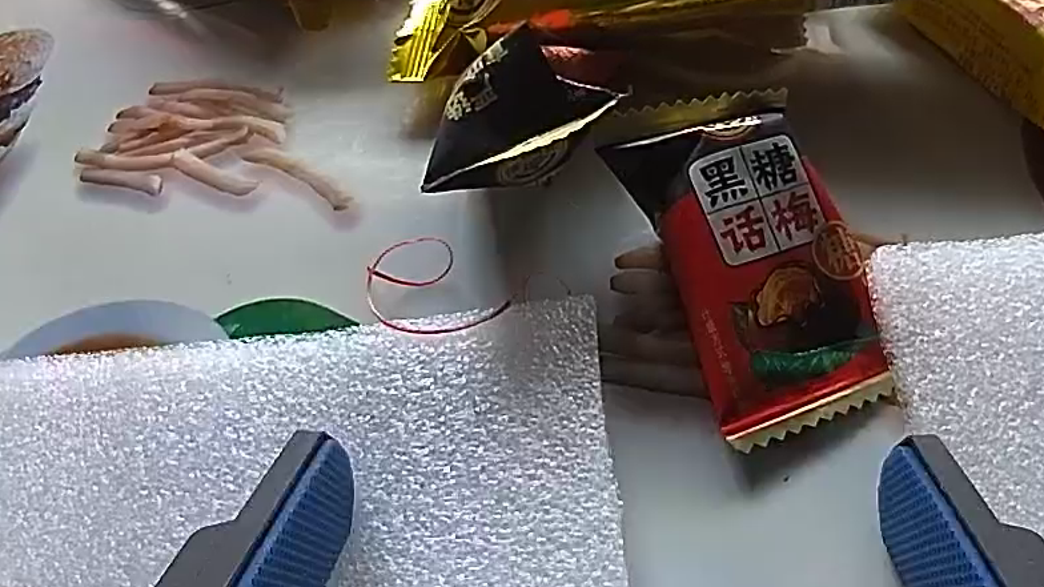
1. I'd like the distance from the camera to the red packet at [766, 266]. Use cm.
Approximately 13.4 centimeters.
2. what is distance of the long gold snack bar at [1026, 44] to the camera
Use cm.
Somewhere near 15.9 centimeters.
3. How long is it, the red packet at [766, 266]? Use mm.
Around 53 millimeters, longest side.
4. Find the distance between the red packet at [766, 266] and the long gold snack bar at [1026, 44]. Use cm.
roughly 8.4 centimeters
